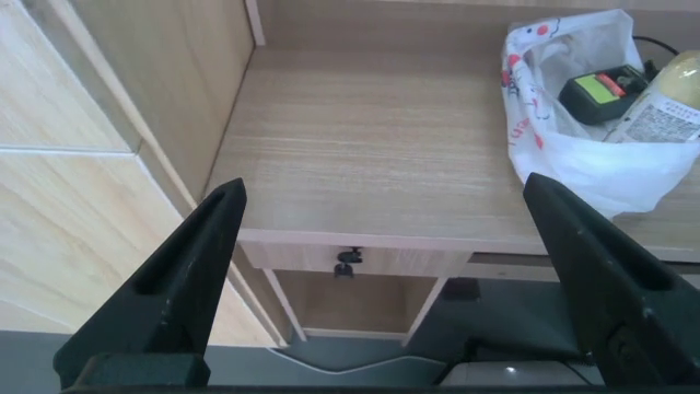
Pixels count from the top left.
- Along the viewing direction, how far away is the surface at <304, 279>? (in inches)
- 38 in
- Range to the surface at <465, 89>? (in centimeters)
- 52 cm
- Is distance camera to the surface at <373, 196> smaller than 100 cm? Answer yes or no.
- yes
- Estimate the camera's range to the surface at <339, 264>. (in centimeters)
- 45 cm
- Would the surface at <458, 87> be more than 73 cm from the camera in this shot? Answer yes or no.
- no
